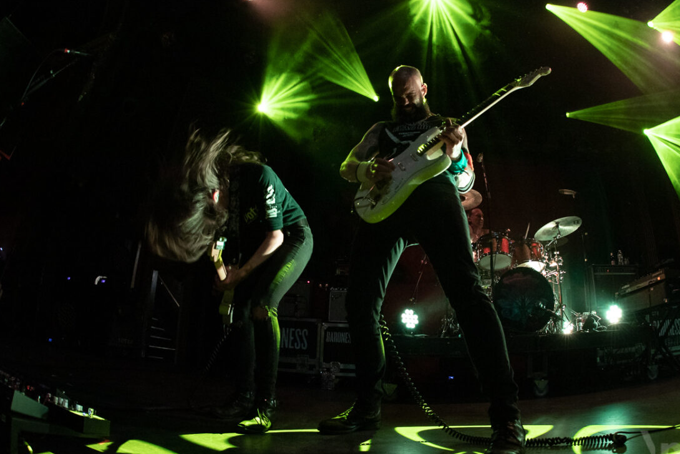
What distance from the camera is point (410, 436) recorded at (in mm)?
2243

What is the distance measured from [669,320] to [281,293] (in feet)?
17.8

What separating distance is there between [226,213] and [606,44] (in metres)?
6.84

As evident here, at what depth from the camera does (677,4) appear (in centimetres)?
605

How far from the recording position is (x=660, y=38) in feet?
21.5

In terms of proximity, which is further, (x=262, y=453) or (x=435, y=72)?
(x=435, y=72)

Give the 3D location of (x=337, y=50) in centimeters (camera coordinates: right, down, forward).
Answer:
(-4, -302, 757)

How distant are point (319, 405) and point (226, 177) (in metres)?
1.95

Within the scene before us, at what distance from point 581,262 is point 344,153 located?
17.2 feet

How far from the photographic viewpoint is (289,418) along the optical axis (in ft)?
9.35

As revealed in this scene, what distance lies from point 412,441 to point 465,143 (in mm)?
1598

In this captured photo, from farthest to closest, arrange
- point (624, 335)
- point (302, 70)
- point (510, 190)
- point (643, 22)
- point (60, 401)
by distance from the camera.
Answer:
point (510, 190) > point (302, 70) > point (643, 22) > point (624, 335) > point (60, 401)

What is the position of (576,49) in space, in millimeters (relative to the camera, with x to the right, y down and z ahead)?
(3816, -2856, 7028)

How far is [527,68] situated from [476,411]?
6.28 metres

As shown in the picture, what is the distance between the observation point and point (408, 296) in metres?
7.67

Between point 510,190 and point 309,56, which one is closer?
point 309,56

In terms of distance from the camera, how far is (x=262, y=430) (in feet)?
7.75

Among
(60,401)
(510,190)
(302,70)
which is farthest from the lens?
(510,190)

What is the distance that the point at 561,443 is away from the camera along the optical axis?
192 cm

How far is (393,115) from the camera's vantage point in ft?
8.84

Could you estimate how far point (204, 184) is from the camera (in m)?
3.11

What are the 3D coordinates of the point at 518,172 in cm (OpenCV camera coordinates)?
(390, -120, 955)
